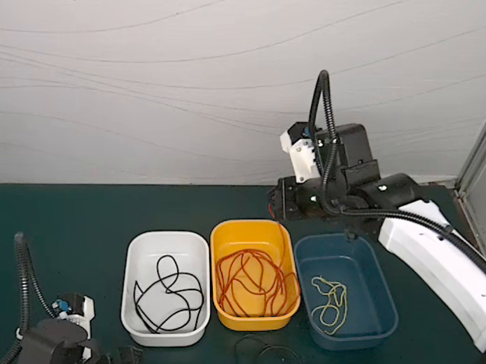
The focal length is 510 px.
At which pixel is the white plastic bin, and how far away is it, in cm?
(166, 293), 102.0 cm
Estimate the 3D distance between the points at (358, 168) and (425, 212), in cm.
10.6
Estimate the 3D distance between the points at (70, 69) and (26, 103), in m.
0.132
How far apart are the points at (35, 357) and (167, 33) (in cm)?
66.5
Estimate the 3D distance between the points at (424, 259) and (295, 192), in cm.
24.3
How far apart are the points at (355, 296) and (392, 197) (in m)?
0.462
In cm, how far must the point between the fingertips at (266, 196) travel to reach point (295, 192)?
11.2
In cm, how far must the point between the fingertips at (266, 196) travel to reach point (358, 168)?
22.7
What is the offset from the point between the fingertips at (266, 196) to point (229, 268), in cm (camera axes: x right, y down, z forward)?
-5.5, 13.5, 18.7
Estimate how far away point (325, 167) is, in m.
0.680
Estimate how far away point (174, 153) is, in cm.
115.4
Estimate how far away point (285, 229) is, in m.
1.070
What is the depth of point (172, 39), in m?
0.962
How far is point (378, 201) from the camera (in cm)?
60.9
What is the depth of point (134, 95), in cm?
107.5
